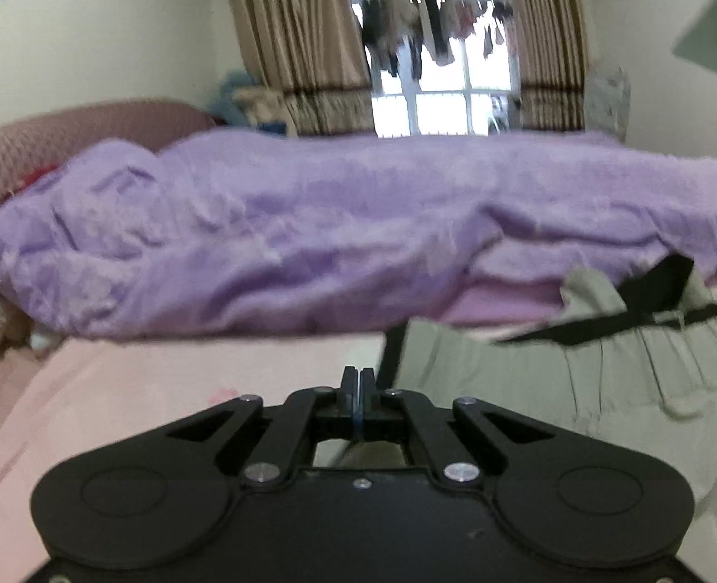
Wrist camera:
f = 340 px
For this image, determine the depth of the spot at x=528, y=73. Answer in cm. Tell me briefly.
Looks like 168.3 cm.
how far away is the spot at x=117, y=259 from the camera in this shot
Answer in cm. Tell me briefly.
37.2 cm or so.
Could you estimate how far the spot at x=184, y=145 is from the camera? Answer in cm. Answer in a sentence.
Its depth is about 99.1 cm.
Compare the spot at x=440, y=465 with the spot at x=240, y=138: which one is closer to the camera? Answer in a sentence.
The spot at x=440, y=465 sits closer.
